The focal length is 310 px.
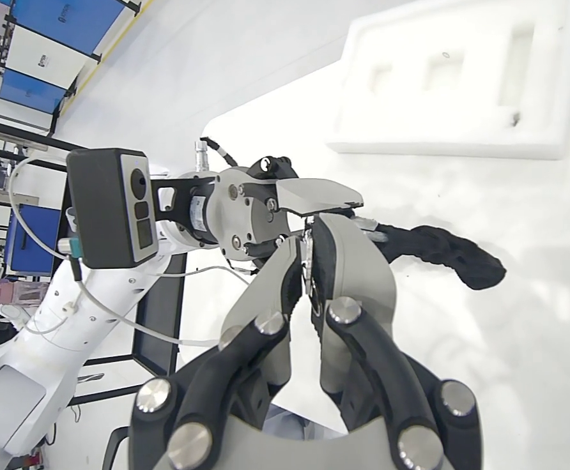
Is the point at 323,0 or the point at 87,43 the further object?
the point at 87,43

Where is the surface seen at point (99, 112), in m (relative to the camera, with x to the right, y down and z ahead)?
(-2.114, -1.390, 3.618)

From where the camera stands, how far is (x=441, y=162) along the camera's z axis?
38.0 centimetres

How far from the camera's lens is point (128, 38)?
326.3 centimetres

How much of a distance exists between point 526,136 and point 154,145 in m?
2.522

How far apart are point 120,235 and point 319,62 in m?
1.418

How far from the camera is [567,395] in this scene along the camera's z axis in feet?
0.835

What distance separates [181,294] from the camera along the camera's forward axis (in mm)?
1078

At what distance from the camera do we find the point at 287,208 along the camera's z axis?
0.604 ft

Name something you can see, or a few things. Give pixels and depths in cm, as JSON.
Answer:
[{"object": "white foam tray", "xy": [462, 83], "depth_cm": 34.4}]

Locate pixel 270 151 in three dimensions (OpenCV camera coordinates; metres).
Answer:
(-0.031, -0.167, 0.620)

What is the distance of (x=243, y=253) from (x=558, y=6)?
420 millimetres

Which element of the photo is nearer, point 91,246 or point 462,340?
point 91,246

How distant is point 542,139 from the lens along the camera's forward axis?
27.2cm

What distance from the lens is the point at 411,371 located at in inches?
2.69

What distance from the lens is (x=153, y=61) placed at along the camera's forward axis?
2713mm

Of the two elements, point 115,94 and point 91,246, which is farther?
point 115,94

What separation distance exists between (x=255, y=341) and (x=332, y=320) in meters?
0.022
